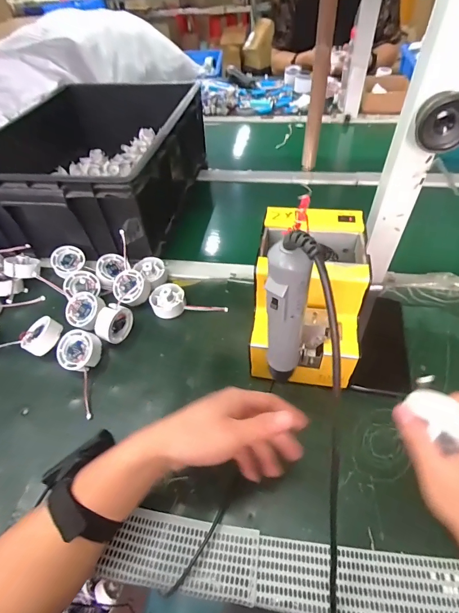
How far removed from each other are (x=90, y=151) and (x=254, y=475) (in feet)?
2.97

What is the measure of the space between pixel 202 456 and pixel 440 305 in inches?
16.60

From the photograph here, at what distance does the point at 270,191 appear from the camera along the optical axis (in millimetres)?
1154

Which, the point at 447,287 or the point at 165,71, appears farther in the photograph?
the point at 165,71

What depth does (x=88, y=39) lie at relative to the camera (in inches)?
34.02

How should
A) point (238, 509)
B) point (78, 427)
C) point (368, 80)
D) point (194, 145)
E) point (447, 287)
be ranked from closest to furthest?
point (238, 509)
point (78, 427)
point (447, 287)
point (194, 145)
point (368, 80)

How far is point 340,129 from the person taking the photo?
1.00 metres

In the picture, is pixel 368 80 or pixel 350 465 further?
pixel 368 80

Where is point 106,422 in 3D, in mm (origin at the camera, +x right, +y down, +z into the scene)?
(-156, 147, 427)

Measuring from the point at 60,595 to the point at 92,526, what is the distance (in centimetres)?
6.2

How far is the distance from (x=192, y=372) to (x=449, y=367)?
34.1 centimetres

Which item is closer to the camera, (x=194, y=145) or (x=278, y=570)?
(x=278, y=570)

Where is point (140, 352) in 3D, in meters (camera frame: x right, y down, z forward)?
(-0.130, 0.067, 0.491)

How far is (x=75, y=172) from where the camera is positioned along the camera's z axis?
0.77m

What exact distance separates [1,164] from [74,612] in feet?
3.15

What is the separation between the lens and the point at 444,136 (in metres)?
0.34

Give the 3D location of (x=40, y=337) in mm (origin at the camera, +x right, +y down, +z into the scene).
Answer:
(-272, 44, 485)

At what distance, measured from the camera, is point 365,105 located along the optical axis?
1.01 m

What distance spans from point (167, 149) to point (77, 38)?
1.685ft

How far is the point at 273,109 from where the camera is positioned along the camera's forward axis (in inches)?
42.17

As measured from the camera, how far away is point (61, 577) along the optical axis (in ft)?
0.91

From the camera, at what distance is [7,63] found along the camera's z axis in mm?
792

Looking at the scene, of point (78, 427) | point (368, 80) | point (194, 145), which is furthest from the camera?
point (368, 80)
